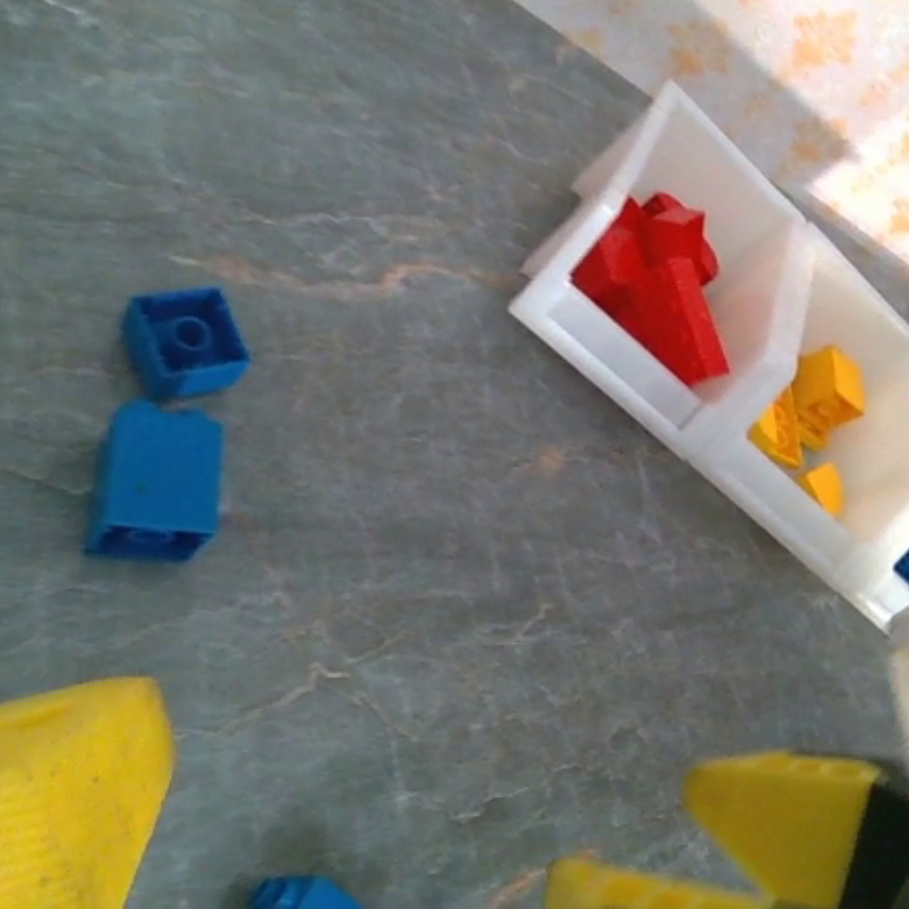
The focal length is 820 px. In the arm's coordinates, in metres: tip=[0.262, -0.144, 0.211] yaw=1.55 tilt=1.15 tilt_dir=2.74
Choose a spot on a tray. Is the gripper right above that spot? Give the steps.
Tray: pixel (598, 358)
Where the gripper would land: (116, 835)
Gap right in the picture ≈ 0.152 m
Gap up in the picture ≈ 0.211 m
Picture right, in the arm's axes = (cos(yaw), sin(yaw)) = (cos(1.55), sin(1.55)) = (0.021, 1.000)
Picture up, in the arm's axes = (-sin(yaw), cos(yaw)) = (-1.000, 0.021)
Move = gap right × picture right + gap up × picture up = 0.152 × (0.021, 1.000) + 0.211 × (-1.000, 0.021) = (-0.208, 0.156) m
New position = tip + move = (0.262, -0.144) + (-0.208, 0.156) = (0.054, 0.012) m
Distance to move = √((-0.208)² + 0.156²) = 0.260 m
Lined up (within 0.02 m)? 0.260 ≥ 0.02, so no
